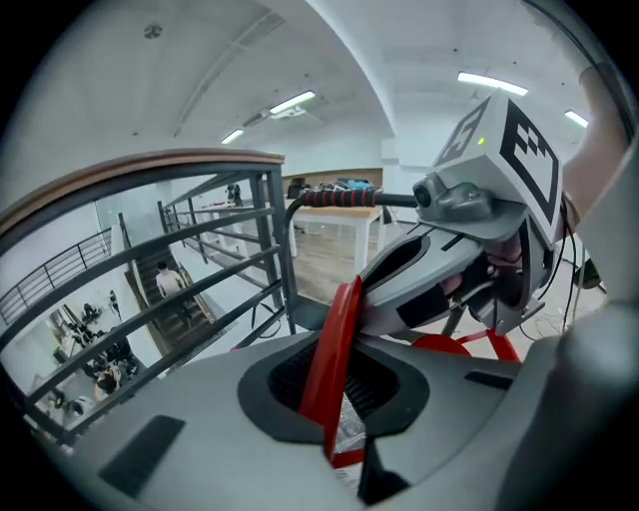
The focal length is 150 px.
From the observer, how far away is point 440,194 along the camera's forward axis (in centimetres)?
9.8

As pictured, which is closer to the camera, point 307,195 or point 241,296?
point 307,195

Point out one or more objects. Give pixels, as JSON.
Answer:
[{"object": "red handle", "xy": [334, 344]}]

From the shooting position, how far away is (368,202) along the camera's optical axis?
326mm

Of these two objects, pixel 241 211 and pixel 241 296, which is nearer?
pixel 241 211

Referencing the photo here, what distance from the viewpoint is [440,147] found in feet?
8.313

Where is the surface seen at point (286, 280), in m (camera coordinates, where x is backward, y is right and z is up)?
(-0.498, -0.130, -0.090)

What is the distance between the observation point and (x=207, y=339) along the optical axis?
0.428 m

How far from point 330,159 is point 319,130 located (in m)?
0.992

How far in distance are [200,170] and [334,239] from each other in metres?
2.460

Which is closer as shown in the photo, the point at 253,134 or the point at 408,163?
the point at 408,163

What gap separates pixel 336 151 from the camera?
386.0 cm

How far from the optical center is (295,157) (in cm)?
453.1

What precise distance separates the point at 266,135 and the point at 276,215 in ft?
20.352

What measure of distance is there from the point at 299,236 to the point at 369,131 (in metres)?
3.319

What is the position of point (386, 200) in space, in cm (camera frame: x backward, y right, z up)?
(-31.0, 13.8, 12.0)

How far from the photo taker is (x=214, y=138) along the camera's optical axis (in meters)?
3.960

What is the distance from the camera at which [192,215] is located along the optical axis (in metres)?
1.429
